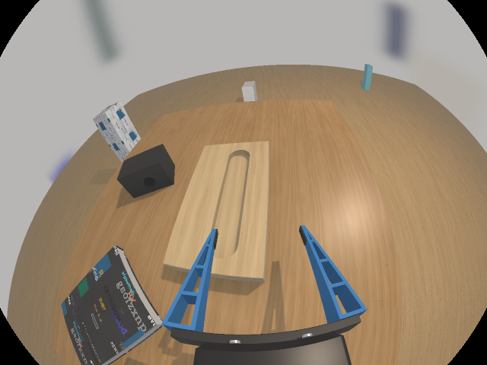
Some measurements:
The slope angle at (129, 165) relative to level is 0°.
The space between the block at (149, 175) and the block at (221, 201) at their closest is 5.1 cm.
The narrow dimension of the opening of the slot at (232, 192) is 3.1 cm.
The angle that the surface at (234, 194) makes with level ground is 0°.
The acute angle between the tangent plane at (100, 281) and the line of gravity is 90°.
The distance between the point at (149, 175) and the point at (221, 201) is 13.0 cm.
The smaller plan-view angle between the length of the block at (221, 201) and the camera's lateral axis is 84°.
